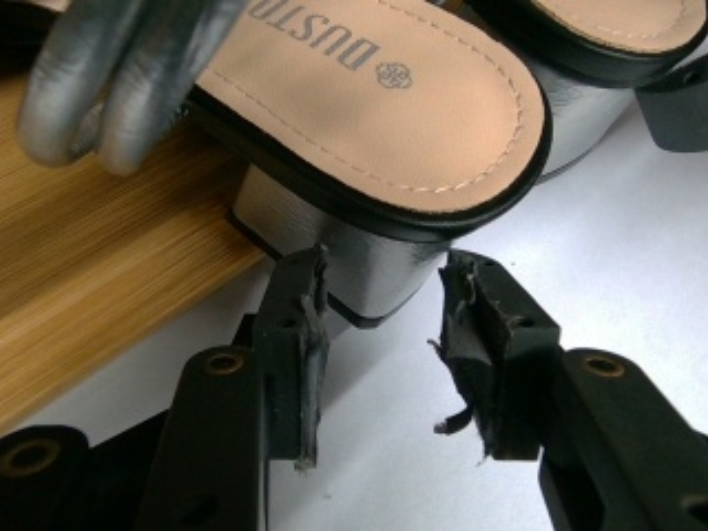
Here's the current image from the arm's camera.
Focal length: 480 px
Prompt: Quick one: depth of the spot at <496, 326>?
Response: 79 mm

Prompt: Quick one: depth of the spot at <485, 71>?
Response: 85 mm

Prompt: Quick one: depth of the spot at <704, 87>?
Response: 110 mm

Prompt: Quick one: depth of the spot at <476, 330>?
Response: 85 mm

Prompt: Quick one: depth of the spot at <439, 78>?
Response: 84 mm

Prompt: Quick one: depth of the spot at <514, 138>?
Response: 78 mm

